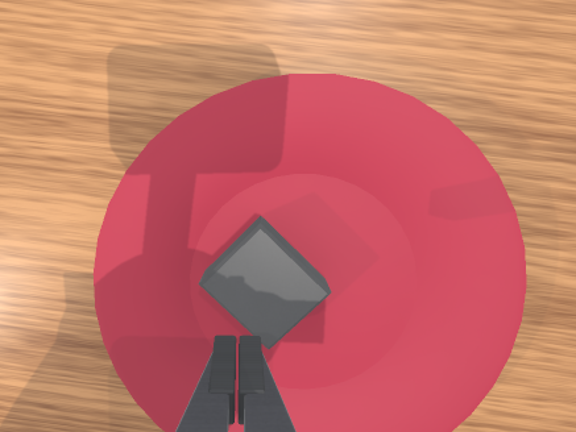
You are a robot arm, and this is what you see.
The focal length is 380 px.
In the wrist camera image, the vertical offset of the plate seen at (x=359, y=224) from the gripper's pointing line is 0.014 m up.
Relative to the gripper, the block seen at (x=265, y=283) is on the right.
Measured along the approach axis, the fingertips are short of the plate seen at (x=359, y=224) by 0.064 m.
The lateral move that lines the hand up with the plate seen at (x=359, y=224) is 0.051 m to the right.
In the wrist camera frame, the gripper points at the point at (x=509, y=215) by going up.
